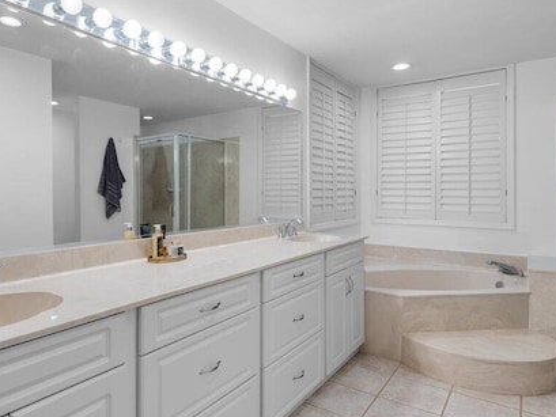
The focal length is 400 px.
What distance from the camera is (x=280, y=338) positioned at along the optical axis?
1997mm

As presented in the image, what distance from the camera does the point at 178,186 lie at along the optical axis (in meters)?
2.14

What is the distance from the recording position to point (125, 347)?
1182mm

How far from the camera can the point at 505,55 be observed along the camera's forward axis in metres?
3.44

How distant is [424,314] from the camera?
3078 mm

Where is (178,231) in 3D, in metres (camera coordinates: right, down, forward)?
(-0.55, 0.13, 2.15)

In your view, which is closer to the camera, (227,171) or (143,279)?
(143,279)

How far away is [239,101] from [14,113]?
1.49 meters

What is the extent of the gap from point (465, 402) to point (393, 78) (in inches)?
109

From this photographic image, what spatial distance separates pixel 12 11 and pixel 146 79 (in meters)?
0.70

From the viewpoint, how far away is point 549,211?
11.9 ft

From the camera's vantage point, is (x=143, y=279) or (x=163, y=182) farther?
(x=163, y=182)

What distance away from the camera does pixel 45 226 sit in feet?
4.85

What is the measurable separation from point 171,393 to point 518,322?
2754 millimetres

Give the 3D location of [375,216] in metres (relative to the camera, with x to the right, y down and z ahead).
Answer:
(0.97, 0.07, 4.35)

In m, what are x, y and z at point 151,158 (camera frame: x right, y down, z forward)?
(-0.65, -0.26, 1.95)

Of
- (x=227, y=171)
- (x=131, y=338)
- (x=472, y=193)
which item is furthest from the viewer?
(x=472, y=193)

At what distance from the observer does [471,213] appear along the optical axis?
12.8ft

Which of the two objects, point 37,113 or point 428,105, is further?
point 428,105

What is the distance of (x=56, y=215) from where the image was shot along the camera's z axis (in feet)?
4.98

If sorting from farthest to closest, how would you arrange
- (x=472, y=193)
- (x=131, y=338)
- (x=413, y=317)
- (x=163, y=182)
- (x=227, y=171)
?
(x=472, y=193)
(x=413, y=317)
(x=227, y=171)
(x=163, y=182)
(x=131, y=338)

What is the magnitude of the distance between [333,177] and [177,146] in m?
1.95

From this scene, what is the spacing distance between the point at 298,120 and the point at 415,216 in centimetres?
168
